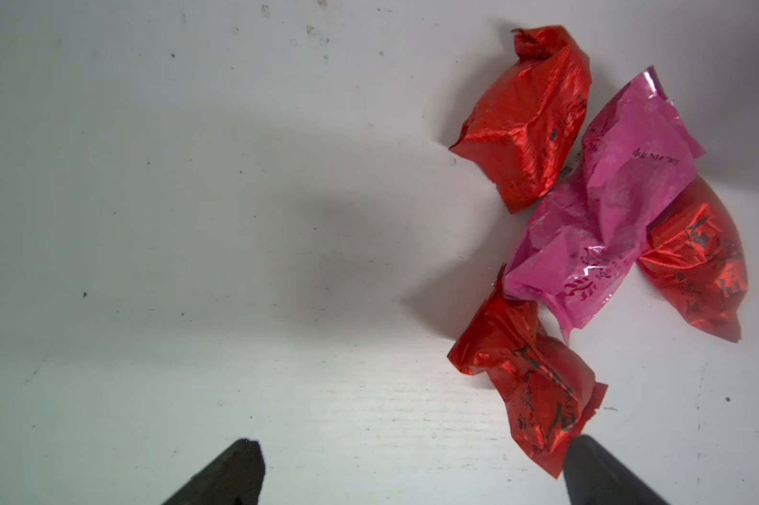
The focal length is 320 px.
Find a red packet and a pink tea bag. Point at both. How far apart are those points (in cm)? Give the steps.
Red packet: pixel (522, 127), depth ≈ 14.8 cm
Pink tea bag: pixel (576, 253), depth ≈ 14.5 cm
Difference across the image ≈ 5.9 cm
Depth difference = 14.8 − 14.5 = 0.3 cm
Distance = √(difference across the image² + depth difference²) = √(5.9² + 0.3²) = 5.9 cm
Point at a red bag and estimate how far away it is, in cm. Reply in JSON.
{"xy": [691, 260], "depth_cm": 17.6}
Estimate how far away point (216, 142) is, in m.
0.152
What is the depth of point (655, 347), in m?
0.203
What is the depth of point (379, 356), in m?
0.171
